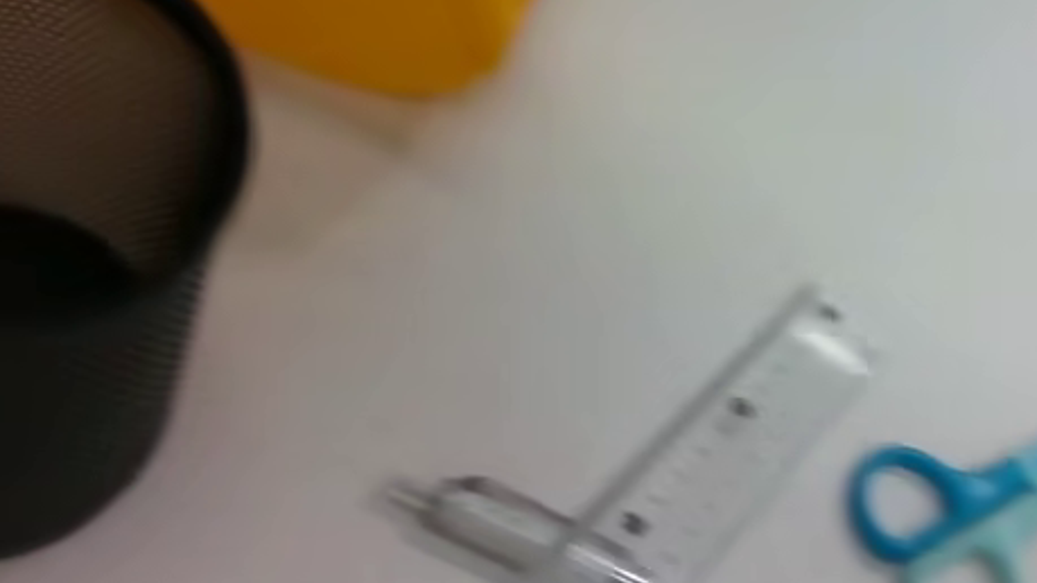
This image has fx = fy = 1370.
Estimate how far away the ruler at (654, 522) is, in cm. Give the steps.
Real size ≈ 3.1 cm
Opposite edges: (612, 484), (707, 571)
Size in the image = sqrt((707 - 612)^2 + (571 - 484)^2) = 129 px
Distance = focal length * real size / size in the image = 1370 * 3.1 / 129 = 32.9 cm
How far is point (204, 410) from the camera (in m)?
0.314
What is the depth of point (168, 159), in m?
0.273
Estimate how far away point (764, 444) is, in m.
0.361
